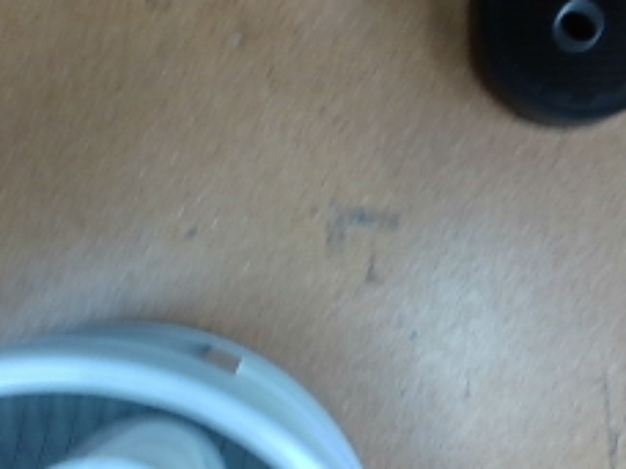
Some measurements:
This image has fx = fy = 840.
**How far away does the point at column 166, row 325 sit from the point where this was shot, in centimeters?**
50.4

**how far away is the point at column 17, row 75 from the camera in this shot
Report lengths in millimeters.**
515

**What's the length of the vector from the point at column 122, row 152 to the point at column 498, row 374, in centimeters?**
26.7

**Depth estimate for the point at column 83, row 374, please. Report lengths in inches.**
12.7

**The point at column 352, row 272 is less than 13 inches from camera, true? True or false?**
False

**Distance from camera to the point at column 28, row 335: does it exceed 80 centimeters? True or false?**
False

